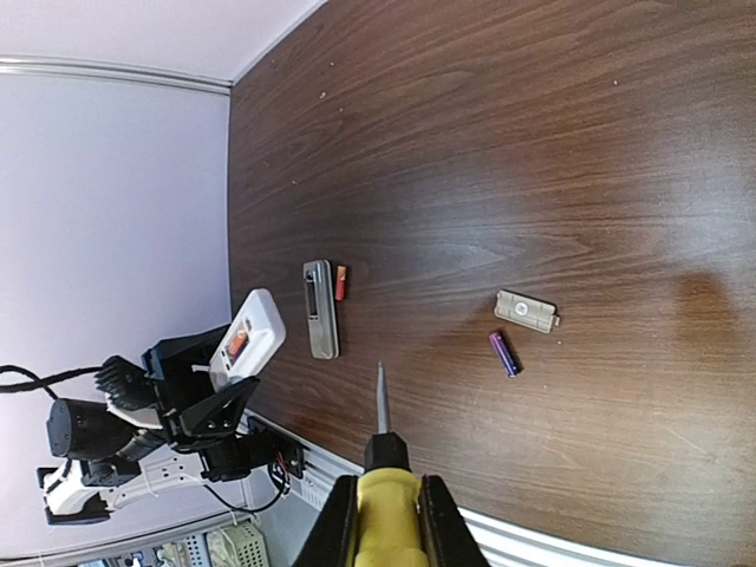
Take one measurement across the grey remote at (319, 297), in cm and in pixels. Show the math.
Physical size ≈ 13.0 cm
Edge pixels: (316, 260), (325, 358)
Size in the image = sqrt((325 - 316)^2 + (358 - 260)^2) = 98 px
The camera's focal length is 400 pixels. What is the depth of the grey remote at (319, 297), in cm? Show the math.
Distance from the camera = focal length * physical size / size in the image = 400 * 13.0 / 98 = 53.1 cm
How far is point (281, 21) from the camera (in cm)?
61.2
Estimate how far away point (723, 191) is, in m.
0.209
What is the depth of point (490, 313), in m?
0.362
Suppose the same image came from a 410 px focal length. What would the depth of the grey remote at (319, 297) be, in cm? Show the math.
Distance from the camera = focal length * physical size / size in the image = 410 * 13.0 / 98 = 54.4 cm
